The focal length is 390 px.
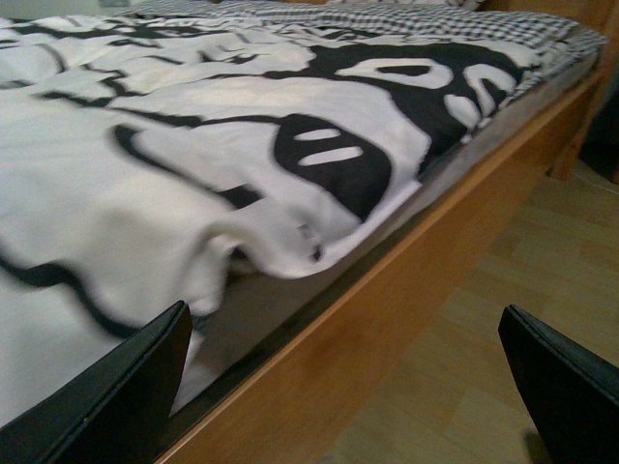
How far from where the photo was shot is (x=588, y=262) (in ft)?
2.985

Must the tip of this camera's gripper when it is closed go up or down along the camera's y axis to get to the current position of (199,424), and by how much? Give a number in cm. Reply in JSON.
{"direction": "down", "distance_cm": 7.3}

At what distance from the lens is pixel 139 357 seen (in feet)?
0.249

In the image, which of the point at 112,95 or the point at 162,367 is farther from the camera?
the point at 112,95

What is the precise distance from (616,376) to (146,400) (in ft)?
0.297

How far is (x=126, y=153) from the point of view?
6.51 inches

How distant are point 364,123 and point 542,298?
0.775 metres

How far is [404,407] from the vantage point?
652mm

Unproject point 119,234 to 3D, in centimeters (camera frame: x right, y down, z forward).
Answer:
(-7.0, -0.1, 14.2)

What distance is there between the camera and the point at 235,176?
0.629 feet

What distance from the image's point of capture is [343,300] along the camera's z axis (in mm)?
280

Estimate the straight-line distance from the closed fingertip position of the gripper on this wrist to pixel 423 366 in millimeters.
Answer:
686

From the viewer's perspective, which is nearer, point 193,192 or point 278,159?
point 193,192

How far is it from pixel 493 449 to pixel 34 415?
69.8cm

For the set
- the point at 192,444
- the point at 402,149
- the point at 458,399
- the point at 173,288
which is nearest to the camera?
the point at 173,288

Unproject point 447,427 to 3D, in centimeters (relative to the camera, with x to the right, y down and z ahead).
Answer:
(22.7, 31.2, 62.9)

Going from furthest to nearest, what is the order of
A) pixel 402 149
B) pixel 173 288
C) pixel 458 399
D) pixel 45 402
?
pixel 458 399, pixel 402 149, pixel 173 288, pixel 45 402

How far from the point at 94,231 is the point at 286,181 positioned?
3.98 inches

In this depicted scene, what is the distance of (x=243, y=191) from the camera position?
0.597 ft

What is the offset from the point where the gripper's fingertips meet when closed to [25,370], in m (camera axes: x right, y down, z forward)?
(-0.099, 0.021, 0.020)

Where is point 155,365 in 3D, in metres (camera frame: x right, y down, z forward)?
(-0.032, 0.027, 0.080)

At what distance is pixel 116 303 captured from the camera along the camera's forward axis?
0.456ft

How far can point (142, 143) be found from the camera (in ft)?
0.576

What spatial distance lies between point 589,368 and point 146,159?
164mm

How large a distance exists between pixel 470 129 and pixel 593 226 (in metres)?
0.845

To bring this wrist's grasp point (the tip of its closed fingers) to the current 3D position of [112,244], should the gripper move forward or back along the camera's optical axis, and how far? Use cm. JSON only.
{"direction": "forward", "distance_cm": 4.1}

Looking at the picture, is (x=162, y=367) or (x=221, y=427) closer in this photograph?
(x=162, y=367)
